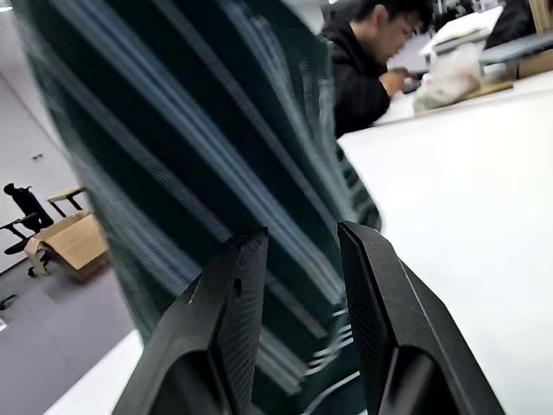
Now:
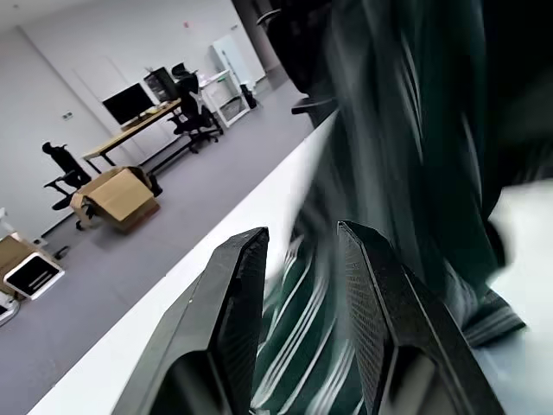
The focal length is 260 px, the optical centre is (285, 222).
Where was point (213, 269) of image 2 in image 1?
on the gripper
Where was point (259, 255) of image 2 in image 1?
on the gripper
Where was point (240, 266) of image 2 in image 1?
on the gripper
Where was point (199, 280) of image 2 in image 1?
on the gripper
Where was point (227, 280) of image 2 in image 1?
on the gripper
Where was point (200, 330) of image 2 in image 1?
on the gripper
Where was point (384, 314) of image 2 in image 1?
on the gripper
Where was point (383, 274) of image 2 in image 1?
on the gripper
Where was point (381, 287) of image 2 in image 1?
on the gripper
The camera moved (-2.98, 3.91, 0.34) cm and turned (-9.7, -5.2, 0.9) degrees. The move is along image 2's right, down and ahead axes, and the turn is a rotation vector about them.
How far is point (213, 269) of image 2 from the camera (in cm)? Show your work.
Same point in image 1: it moves with the camera, so can't triangulate
Depth by eye ≈ 7.0 cm
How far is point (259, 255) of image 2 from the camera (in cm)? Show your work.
Same point in image 1: it moves with the camera, so can't triangulate
Depth by eye ≈ 8.3 cm
